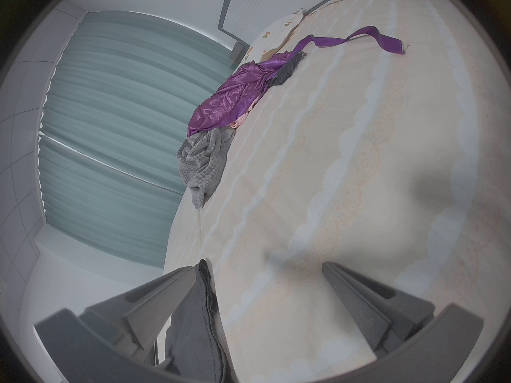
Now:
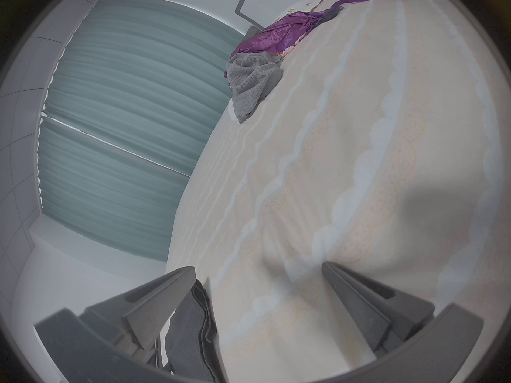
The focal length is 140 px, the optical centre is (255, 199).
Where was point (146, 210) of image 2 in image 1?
[143, 223]
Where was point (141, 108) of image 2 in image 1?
[133, 131]
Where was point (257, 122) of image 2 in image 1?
[198, 230]
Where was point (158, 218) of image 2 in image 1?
[155, 230]
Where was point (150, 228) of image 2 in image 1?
[147, 239]
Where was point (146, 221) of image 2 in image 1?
[143, 233]
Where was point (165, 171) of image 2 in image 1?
[159, 190]
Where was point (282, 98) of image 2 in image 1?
[207, 228]
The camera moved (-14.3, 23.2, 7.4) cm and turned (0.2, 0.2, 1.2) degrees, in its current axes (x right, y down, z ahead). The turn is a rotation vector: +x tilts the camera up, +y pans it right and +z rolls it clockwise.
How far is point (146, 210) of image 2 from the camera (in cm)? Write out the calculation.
In image 1: (143, 223)
Lens distortion: too large to triangulate
Estimated depth ~ 152.8 cm
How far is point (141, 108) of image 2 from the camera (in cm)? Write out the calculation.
In image 1: (133, 131)
Lens distortion: too large to triangulate
Estimated depth ~ 100.0 cm
